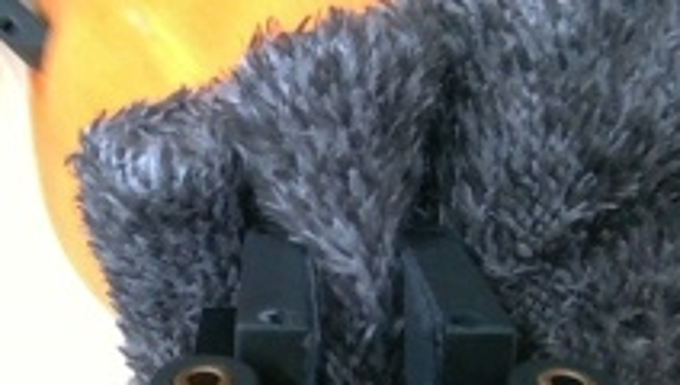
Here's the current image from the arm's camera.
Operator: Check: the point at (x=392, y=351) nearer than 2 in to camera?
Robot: no
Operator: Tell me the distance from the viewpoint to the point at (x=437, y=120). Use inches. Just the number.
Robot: 3.5
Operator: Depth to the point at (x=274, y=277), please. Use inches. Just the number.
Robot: 3.1
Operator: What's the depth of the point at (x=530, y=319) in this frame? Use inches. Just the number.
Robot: 3.8
